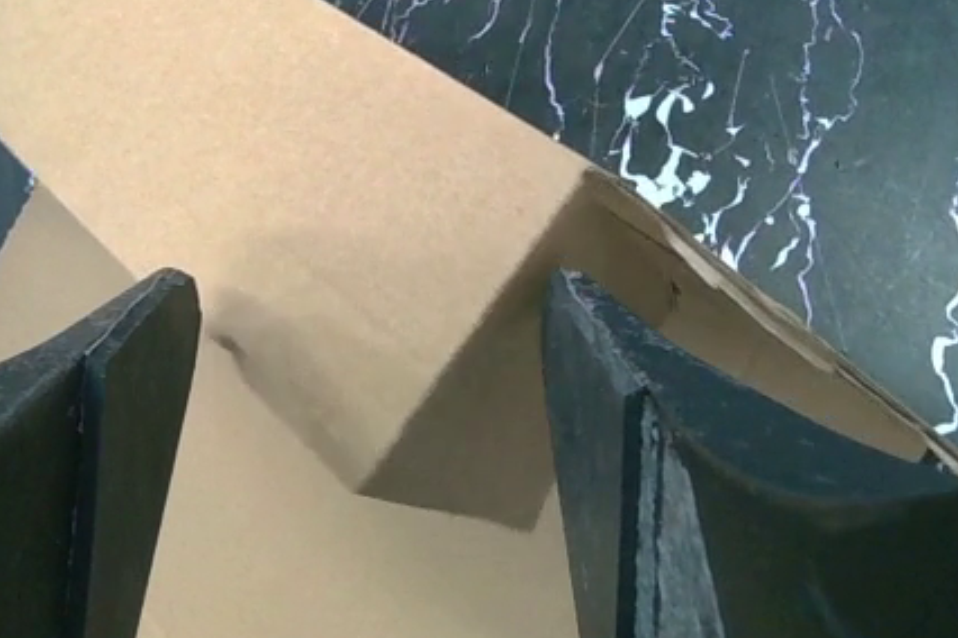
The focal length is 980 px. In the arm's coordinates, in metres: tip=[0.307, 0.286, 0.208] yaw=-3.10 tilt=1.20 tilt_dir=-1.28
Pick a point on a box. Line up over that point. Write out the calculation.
Box: at (255, 151)
Where the gripper would land: (369, 295)
Gap right in the picture ≈ -0.023 m
Gap up in the picture ≈ 0.027 m
Picture right, in the arm's axes = (cos(yaw), sin(yaw)) = (cos(-3.10), sin(-3.10)) = (-0.999, -0.042)
Picture up, in the arm's axes = (-sin(yaw), cos(yaw)) = (0.042, -0.999)
Move = gap right × picture right + gap up × picture up = -0.023 × (-0.999, -0.042) + 0.027 × (0.042, -0.999) = (0.024, -0.026) m
Goal = tip + move = (0.307, 0.286) + (0.024, -0.026) = (0.331, 0.260) m
Length of the move = √(0.024² + (-0.026)²) = 0.035 m
Lined up before the move (within 0.02 m)? 0.035 ≥ 0.02, so no
